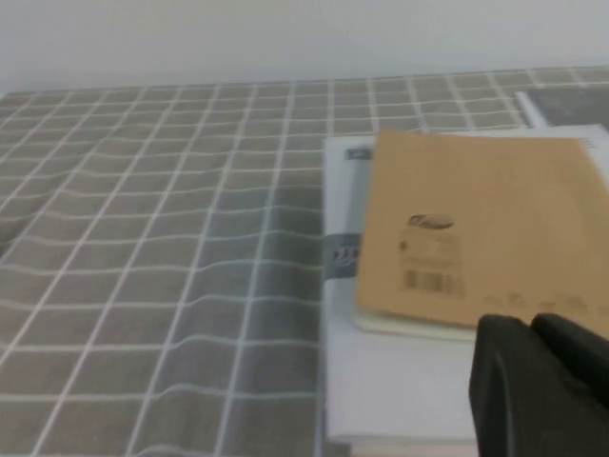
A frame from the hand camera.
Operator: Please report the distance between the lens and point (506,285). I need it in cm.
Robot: approximately 27.9 cm
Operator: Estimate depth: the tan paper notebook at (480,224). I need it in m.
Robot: approximately 0.325 m
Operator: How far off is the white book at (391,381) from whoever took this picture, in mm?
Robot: approximately 246 mm
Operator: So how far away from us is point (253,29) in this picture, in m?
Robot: approximately 0.733 m
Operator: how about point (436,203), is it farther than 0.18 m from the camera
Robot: yes
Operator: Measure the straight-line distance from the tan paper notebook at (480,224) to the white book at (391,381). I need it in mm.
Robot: approximately 122 mm
